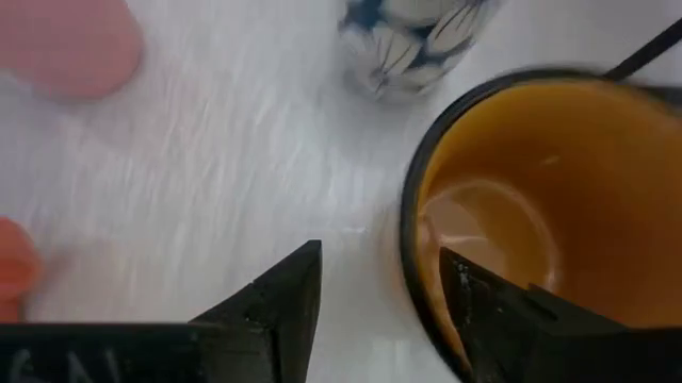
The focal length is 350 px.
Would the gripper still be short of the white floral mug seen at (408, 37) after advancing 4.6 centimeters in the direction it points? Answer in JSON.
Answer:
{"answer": true}
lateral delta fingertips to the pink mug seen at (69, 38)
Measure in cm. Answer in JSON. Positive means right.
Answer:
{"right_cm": -13.9}
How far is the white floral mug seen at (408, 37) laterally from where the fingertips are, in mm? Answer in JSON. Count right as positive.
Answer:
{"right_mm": 17}
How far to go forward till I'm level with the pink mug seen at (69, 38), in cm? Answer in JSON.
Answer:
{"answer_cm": 8.1}
